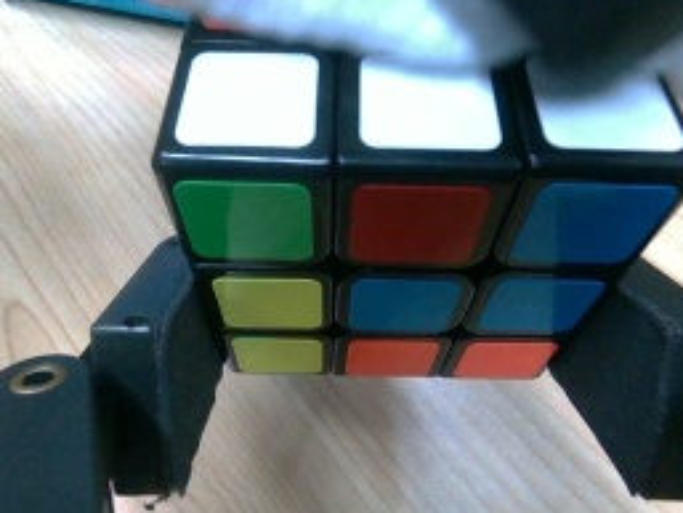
### How far does pixel (x=431, y=70) lie from the point of view of this shot (centimeters)?
6.2 cm

### Compute the depth of pixel (x=426, y=89) in camera coordinates. [centimeters]
6.1 cm

### Estimate the camera's range to the puzzle cube @ (x=423, y=211). [centimeters]
6.1 cm

